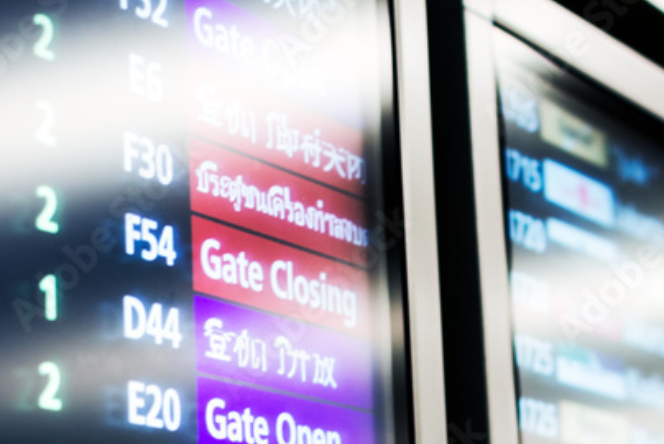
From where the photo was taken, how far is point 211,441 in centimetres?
104

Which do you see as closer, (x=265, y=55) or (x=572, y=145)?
(x=265, y=55)

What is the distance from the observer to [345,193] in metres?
1.21

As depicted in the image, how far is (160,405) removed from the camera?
1.01m

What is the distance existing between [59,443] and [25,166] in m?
0.15

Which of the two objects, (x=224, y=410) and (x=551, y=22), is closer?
(x=224, y=410)

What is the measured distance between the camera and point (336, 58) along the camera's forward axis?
1.23 metres

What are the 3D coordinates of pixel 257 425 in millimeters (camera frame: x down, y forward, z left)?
(121, 1083, 45)

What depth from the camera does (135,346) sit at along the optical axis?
39.6 inches

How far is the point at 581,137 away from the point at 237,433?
1.73ft

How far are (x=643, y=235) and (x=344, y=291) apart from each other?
0.45 m

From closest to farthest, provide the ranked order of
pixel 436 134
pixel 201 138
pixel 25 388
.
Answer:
pixel 25 388, pixel 201 138, pixel 436 134

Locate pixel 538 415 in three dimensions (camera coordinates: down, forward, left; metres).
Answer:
(0.14, 1.32, -0.15)

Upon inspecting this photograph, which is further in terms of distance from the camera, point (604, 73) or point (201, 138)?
point (604, 73)

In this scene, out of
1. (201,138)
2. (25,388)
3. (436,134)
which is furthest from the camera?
(436,134)

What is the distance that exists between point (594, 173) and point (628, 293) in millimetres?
105

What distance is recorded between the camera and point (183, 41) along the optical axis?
111cm

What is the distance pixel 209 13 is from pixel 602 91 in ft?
1.56

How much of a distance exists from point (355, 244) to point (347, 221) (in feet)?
0.05

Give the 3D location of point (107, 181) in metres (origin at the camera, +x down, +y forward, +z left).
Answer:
(-0.02, 1.02, 0.12)

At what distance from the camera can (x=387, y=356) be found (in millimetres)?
1195

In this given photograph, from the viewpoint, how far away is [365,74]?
1252 mm

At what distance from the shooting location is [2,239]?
36.8 inches
